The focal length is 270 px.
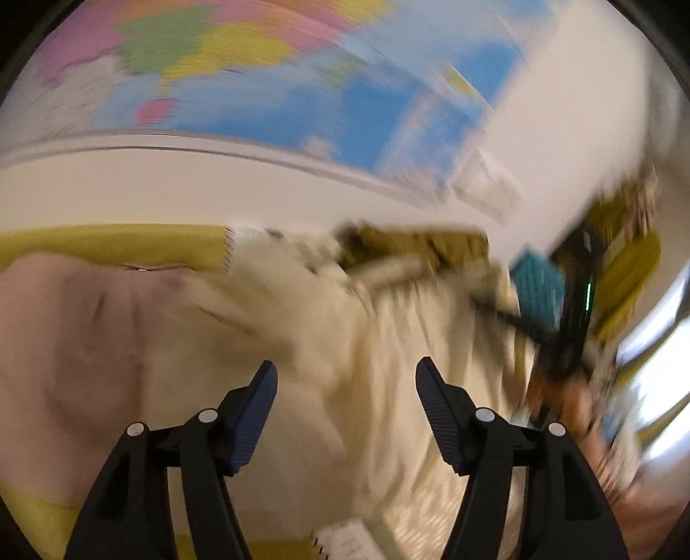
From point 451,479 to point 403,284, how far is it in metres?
0.237

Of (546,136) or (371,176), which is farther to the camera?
(546,136)

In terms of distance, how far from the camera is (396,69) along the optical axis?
21.5 centimetres

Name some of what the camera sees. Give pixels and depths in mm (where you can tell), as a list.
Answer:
- pink garment [73, 353]
- mustard-yellow cover [112, 245]
- teal crate [537, 280]: 742 mm

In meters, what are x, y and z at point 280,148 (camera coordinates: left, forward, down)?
(0.070, 0.244, -0.153)

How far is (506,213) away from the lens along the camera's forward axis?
0.533m

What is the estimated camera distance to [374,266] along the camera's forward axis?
0.336m

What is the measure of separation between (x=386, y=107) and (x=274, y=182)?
0.527 feet

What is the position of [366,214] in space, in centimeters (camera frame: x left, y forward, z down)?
(-2.9, 36.9, -11.3)

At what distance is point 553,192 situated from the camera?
569mm

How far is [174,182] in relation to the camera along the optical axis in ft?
0.695

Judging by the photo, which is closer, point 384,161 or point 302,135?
point 302,135

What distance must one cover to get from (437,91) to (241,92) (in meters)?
0.241

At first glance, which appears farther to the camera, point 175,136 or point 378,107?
point 378,107

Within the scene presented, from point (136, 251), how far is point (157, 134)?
0.130m

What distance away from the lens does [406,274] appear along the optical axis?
344 mm

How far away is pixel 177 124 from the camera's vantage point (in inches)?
6.66

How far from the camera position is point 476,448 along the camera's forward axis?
0.202ft
